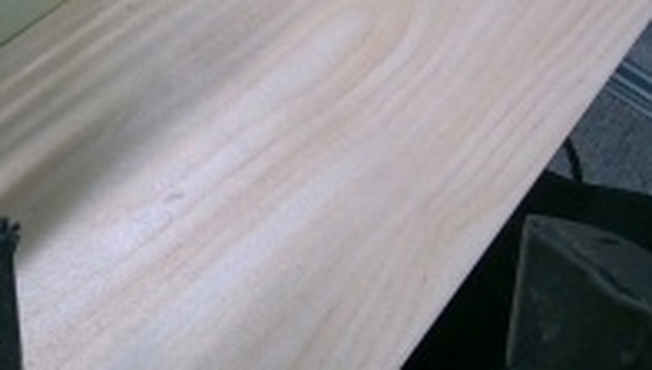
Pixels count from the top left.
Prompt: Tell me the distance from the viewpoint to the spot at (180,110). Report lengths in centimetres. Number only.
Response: 16.2

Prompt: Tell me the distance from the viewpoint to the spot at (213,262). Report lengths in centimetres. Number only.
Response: 14.1

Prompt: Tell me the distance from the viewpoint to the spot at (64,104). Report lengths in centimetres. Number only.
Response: 15.2

